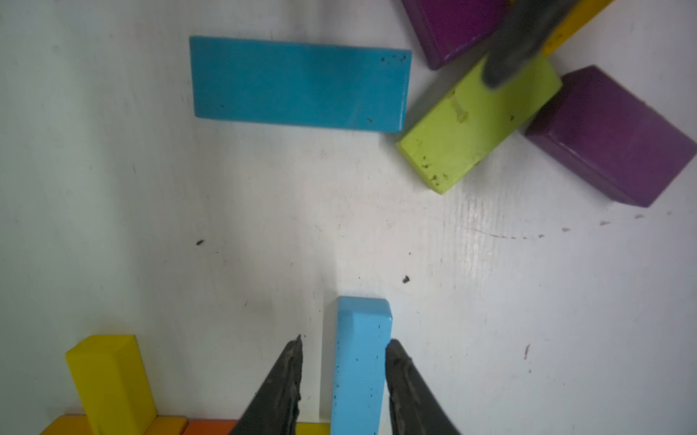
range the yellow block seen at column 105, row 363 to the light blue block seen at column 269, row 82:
17.4 cm
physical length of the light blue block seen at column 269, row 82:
9.0 cm
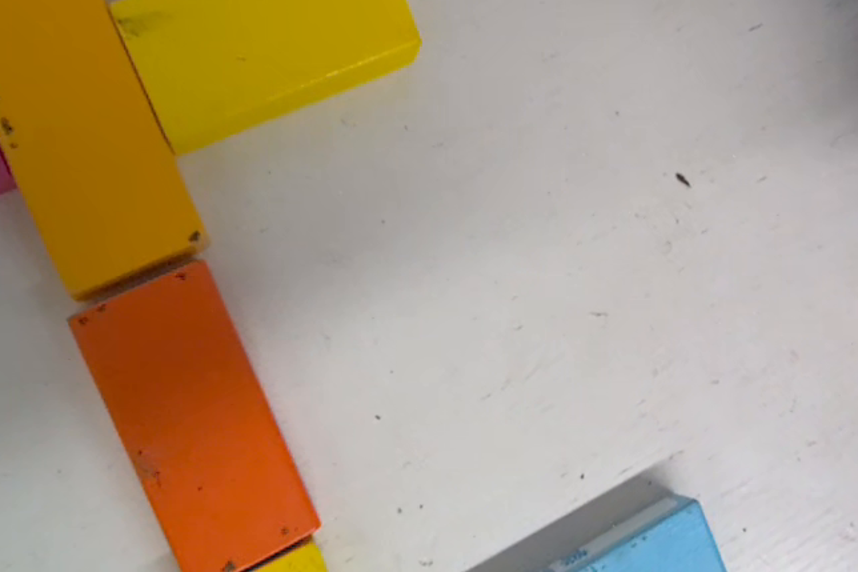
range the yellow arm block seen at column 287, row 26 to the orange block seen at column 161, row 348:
7.1 cm
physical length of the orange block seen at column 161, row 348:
6.0 cm
